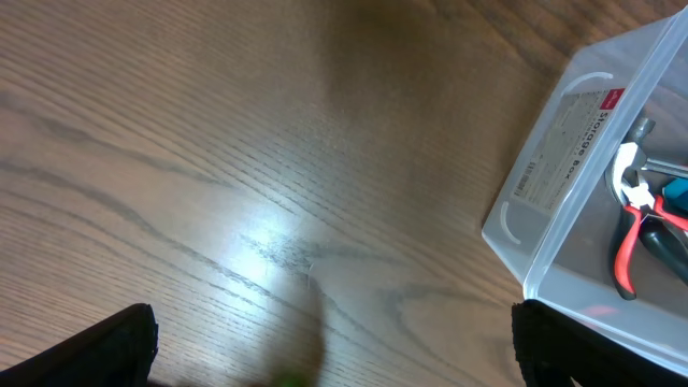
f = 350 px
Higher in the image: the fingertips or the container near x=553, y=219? The container near x=553, y=219
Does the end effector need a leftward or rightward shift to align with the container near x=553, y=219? Right
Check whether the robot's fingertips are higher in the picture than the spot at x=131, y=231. No
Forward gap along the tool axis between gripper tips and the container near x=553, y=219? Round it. 0.09 m
